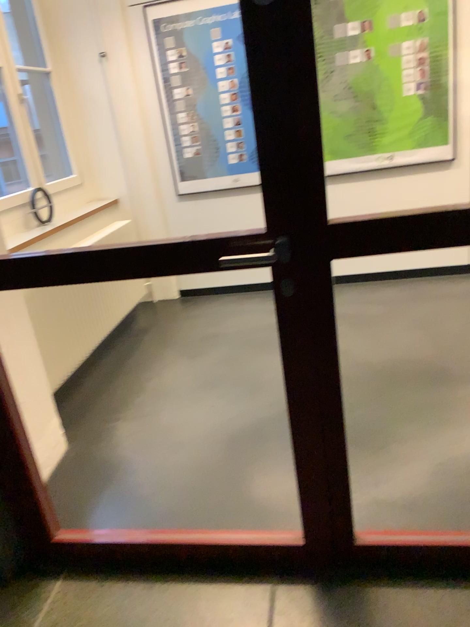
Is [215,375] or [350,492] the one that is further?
[215,375]

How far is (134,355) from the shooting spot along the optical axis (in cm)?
339

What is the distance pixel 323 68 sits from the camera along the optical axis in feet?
11.5

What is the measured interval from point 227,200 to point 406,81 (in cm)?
148

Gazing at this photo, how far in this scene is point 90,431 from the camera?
2.61 metres

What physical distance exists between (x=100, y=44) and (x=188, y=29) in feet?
2.10

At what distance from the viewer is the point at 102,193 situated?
13.3ft

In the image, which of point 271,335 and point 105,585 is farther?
point 271,335

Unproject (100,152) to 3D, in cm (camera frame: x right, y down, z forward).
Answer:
(-101, -117, 394)

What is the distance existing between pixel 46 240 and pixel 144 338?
911 mm

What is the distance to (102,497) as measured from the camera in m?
2.12

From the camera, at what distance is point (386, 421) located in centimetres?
233

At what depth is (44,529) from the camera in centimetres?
176

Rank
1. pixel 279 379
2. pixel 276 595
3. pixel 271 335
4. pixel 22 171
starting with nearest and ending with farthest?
pixel 276 595 → pixel 279 379 → pixel 271 335 → pixel 22 171

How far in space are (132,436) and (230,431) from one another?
1.57 ft

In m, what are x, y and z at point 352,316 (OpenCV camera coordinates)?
(0.80, 0.06, 3.51)

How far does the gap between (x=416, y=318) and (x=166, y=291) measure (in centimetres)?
205

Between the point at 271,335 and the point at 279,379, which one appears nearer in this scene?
the point at 279,379

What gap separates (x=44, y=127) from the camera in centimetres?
395

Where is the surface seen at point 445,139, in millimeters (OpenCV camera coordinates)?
(1455, -1147, 3570)

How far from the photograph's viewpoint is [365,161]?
3.69 meters

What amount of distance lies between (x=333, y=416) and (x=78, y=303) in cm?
212

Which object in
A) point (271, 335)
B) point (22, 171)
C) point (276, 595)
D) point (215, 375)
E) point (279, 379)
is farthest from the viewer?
point (22, 171)
